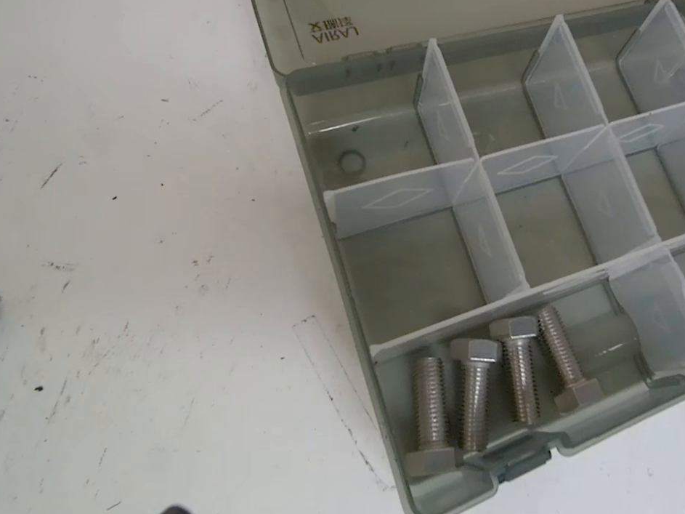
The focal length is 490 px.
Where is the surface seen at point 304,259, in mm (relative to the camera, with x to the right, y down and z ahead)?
(-17, 1, 263)

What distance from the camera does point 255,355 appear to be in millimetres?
250

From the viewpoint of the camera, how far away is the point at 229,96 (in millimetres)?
291

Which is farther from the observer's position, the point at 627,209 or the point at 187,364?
the point at 187,364

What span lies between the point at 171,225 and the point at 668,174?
0.29 metres

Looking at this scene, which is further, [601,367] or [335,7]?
[335,7]

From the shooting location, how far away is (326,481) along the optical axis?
0.23m

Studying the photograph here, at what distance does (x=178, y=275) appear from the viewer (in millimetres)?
262

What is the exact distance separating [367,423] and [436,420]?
1.42 inches

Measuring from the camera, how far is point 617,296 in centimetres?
24.7

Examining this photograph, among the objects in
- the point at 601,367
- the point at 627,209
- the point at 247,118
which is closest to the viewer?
the point at 627,209

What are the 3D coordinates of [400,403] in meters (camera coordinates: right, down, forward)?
(0.030, 0.067, 0.239)

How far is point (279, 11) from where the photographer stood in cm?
28.3

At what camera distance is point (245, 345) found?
251 mm

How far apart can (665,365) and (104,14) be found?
1.165ft

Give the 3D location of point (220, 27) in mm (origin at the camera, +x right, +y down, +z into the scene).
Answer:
(-67, -125, 304)

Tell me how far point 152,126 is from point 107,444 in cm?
15.0

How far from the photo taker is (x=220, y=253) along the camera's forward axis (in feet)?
0.87

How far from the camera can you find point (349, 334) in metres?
0.25

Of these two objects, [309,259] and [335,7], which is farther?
[335,7]

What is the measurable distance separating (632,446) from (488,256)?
0.12 m

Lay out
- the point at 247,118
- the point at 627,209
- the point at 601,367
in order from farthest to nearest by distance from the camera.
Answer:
the point at 247,118, the point at 601,367, the point at 627,209

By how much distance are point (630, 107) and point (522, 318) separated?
0.549 ft
